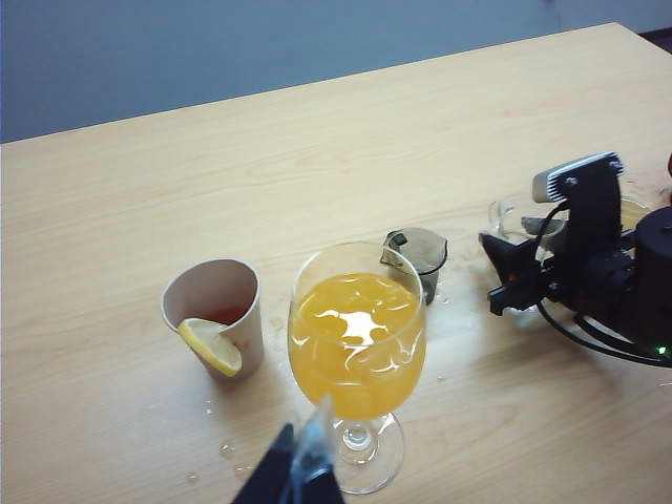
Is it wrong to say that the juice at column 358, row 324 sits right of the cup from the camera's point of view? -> no
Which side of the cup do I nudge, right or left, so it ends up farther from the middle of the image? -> right
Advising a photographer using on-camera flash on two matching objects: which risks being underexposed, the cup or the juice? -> the cup
